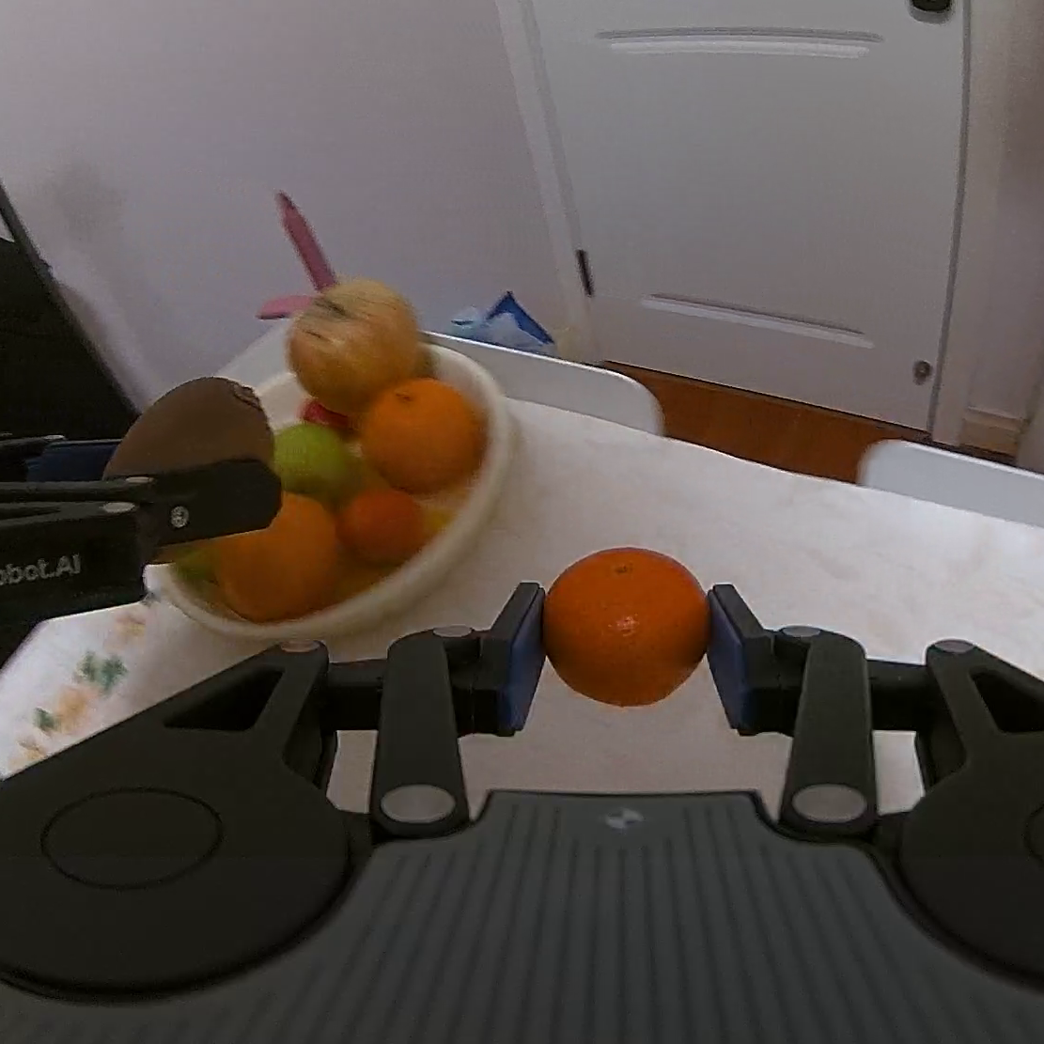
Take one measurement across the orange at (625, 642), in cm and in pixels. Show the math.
Physical span ≈ 3.0 cm
Edge pixels: (625, 548), (625, 705)
Apparent span = 705 − 548 = 157 px
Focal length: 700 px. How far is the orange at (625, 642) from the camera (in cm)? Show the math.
Depth = focal length × physical span / apparent span = 700 × 3.0 / 157 = 13.4 cm
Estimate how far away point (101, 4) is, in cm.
52.8
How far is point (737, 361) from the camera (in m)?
1.45
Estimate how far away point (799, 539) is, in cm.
29.2
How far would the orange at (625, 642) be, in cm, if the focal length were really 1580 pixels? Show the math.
Depth = focal length × physical span / apparent span = 1580 × 3.0 / 157 = 30.2 cm
